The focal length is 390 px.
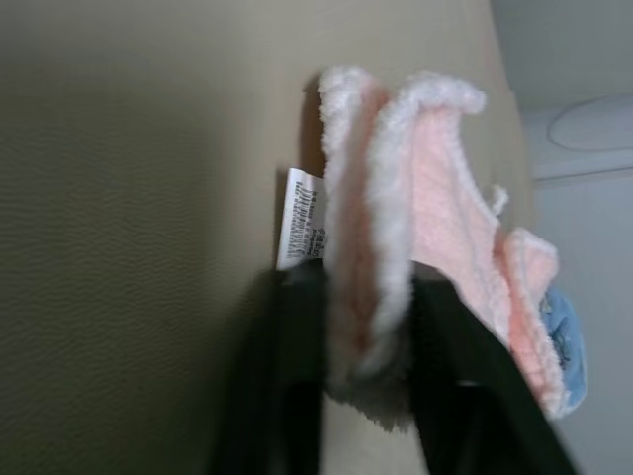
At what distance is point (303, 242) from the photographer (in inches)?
3.66

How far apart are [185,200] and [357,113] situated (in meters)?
0.046

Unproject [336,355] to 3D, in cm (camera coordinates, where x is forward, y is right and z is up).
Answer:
(7.2, 0.4, -2.2)

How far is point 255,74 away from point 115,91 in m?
0.035

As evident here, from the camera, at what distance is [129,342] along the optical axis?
0.064 metres

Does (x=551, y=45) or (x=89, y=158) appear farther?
(x=551, y=45)

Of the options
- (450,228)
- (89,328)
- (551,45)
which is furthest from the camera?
(551,45)

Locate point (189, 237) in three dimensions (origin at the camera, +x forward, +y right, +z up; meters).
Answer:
(0.073, -0.024, 0.000)

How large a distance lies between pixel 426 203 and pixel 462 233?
26 mm

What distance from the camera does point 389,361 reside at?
71 millimetres

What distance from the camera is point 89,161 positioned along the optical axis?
0.061 metres

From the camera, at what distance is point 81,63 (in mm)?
62

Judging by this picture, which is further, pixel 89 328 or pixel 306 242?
pixel 306 242

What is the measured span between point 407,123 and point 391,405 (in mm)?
63

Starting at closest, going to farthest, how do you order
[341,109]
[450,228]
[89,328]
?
1. [89,328]
2. [341,109]
3. [450,228]

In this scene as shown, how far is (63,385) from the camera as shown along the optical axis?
5.7 centimetres

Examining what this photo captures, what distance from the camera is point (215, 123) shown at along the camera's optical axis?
0.265 feet

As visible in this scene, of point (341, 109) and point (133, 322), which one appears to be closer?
point (133, 322)

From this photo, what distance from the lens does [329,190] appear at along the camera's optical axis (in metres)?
0.087

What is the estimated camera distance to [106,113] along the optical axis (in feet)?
0.211

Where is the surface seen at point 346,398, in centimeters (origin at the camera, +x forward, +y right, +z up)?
(7.3, 0.6, -3.0)
